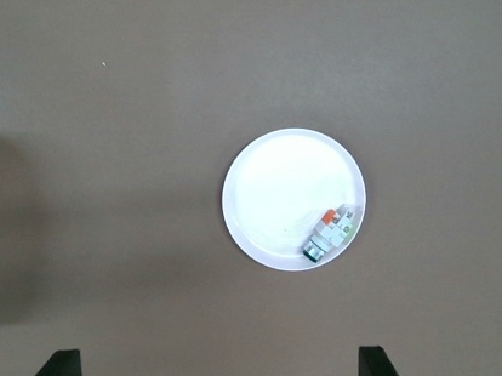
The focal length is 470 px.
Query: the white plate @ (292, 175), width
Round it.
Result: about 19 centimeters
